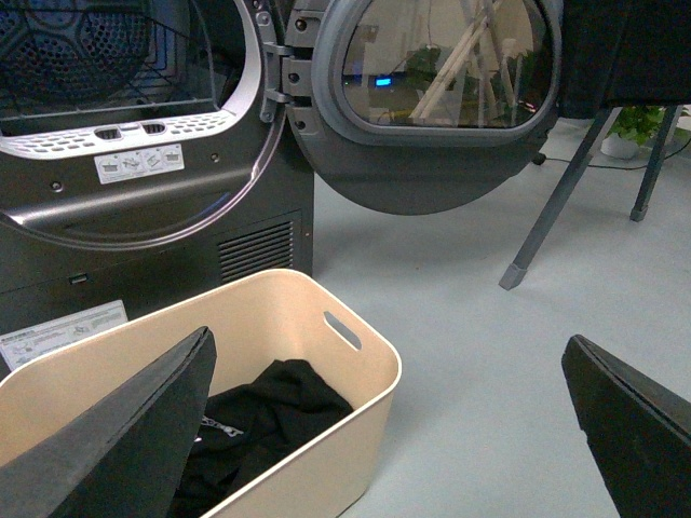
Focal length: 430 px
How far away does the black garment located at [271, 406] sit from the point where this was shot? [m] Roughly is fine. Answer: 0.57 m.
So how far is pixel [208, 132] from the black garment located at [271, 406]? [m] Roughly is fine. Answer: It comes to 0.42 m.
Is pixel [93, 422] more in the foreground than pixel [208, 132]? Return a boolean. Answer: true
Which of these two is further from the camera: pixel [30, 192], pixel [300, 205]? Answer: That's pixel [300, 205].
